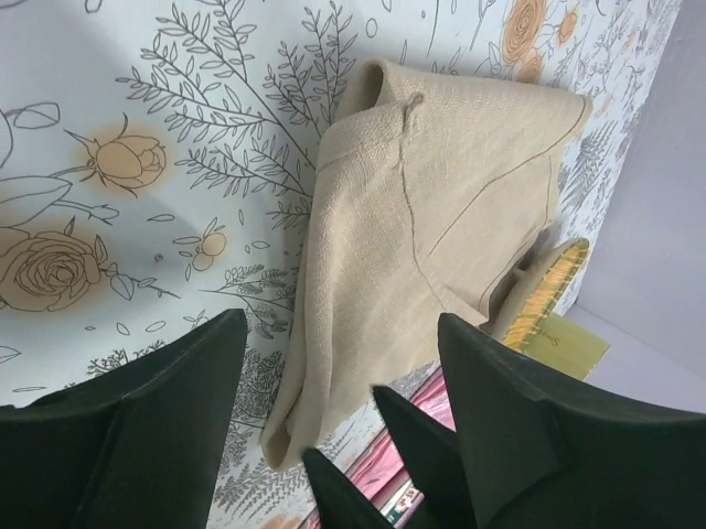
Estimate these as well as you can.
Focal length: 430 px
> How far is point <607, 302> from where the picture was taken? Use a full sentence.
The image puts point <607, 302> at a depth of 35.3 in.
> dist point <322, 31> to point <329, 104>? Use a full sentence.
The Euclidean distance from point <322, 31> to point <329, 104> measures 1.0 in.
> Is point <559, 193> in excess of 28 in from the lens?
no
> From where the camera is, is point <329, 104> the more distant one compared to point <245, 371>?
no
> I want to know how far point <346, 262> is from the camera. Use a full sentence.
The depth of point <346, 262> is 7.7 in.
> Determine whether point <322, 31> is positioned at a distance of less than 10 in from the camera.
yes
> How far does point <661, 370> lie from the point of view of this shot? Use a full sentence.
In this image, the depth of point <661, 370> is roughly 35.2 in.
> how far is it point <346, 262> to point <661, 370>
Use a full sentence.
As the crow flies, point <346, 262> to point <661, 370> is 38.9 in.
